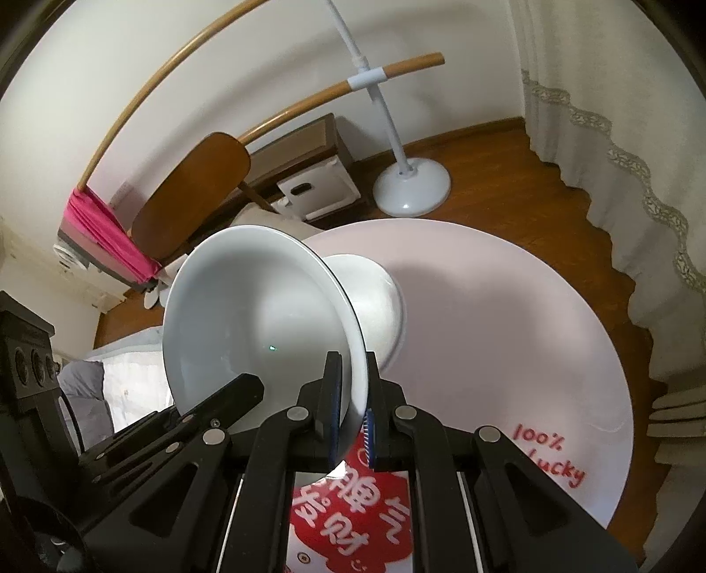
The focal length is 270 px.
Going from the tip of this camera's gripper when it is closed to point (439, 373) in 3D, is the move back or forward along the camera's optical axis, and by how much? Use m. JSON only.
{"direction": "forward", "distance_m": 0.099}

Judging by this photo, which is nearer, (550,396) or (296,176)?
(550,396)

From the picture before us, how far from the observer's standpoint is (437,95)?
1089 mm

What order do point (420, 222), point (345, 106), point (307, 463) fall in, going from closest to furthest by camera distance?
point (307, 463)
point (420, 222)
point (345, 106)

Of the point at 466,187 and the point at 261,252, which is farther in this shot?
the point at 466,187

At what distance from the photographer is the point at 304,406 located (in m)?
0.088

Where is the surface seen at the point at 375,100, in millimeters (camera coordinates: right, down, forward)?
(111, -729, 859)

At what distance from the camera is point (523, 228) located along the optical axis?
36.97 inches

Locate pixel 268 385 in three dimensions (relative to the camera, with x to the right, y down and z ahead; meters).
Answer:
(-0.049, 0.060, 0.161)

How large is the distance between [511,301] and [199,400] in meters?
0.265

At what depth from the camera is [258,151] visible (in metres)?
1.241

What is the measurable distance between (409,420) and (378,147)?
155.6cm

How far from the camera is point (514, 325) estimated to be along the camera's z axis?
0.701ft

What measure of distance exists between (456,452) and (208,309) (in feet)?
0.488

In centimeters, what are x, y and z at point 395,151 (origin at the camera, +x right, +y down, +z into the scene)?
(22.0, -62.0, 109.6)

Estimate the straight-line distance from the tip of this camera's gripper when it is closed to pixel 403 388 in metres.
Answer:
0.132

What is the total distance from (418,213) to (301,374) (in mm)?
1175

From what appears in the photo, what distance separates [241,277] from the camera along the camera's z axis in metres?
0.148

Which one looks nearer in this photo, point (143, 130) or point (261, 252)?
point (261, 252)

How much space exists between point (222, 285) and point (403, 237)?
215mm

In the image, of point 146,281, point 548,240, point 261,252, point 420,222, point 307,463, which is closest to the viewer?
point 307,463

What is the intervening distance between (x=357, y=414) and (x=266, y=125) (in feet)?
3.507

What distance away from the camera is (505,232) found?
973 millimetres

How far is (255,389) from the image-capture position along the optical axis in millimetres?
150

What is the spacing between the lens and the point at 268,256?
13.4 cm

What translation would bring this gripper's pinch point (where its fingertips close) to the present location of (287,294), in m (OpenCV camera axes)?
(-0.034, -0.034, 0.021)

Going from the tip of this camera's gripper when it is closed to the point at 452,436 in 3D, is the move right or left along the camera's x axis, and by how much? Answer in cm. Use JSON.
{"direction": "right", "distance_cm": 3.3}
